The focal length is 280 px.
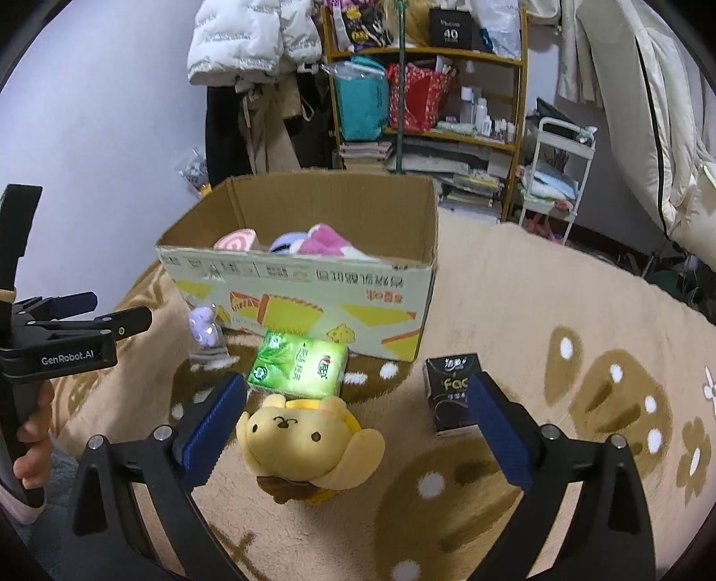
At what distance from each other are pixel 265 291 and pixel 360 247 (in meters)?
0.160

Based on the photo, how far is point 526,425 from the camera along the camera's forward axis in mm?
68

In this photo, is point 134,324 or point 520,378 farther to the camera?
point 520,378

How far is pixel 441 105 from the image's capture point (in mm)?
796

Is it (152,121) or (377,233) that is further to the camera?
(152,121)

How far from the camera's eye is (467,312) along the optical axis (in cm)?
27.8

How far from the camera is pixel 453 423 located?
0.593 feet

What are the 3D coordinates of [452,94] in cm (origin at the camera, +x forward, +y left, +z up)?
(79.8, -36.5, 77.2)

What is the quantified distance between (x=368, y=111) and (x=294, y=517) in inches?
41.71

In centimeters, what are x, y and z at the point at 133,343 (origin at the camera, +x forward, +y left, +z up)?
(27.7, 30.0, -6.2)

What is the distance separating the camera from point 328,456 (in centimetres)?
15.5

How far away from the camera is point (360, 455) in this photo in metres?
0.158

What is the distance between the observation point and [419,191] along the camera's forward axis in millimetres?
265

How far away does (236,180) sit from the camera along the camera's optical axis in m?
0.296

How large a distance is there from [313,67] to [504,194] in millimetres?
855

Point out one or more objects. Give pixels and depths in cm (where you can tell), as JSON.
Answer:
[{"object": "open cardboard box", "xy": [313, 286], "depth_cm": 19.1}, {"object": "white cart", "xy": [560, 179], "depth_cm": 69.8}, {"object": "black tissue pack", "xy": [452, 393], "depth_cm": 19.6}, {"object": "yellow dog plush", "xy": [304, 443], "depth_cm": 15.9}, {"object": "clear bag", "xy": [206, 331]}, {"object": "green tissue pack", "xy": [298, 369], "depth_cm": 21.4}]

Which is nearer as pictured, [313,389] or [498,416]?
[498,416]

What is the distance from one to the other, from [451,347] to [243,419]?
0.640ft
